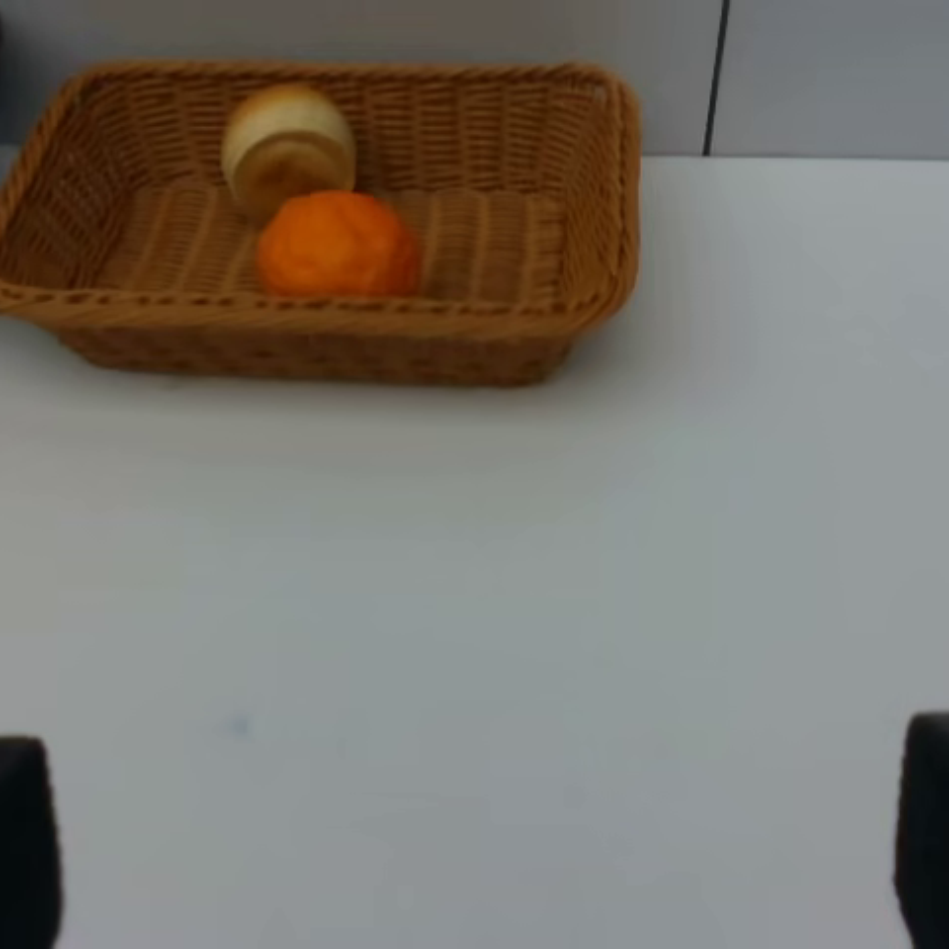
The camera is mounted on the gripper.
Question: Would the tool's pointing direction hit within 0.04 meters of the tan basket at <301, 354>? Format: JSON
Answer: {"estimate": false}

